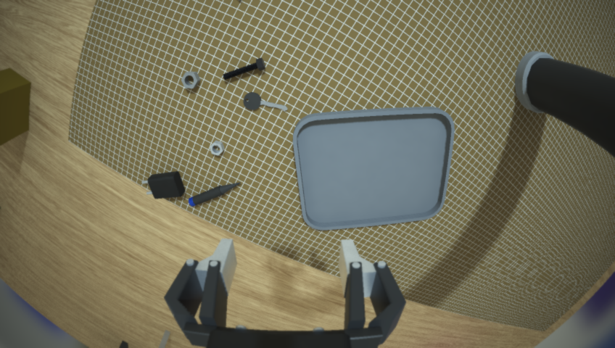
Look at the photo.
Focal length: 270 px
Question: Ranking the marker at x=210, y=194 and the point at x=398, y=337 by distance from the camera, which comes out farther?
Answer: the point at x=398, y=337

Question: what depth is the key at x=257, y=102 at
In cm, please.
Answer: 30.7 cm

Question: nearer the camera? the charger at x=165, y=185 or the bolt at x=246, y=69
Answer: the bolt

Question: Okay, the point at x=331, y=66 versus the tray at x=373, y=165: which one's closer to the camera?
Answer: the point at x=331, y=66

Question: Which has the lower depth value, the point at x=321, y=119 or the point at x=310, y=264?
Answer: the point at x=321, y=119

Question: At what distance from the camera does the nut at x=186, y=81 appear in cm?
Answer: 29.2 cm

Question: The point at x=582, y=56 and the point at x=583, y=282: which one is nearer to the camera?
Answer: the point at x=582, y=56

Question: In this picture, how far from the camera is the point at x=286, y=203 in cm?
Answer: 37.5 cm

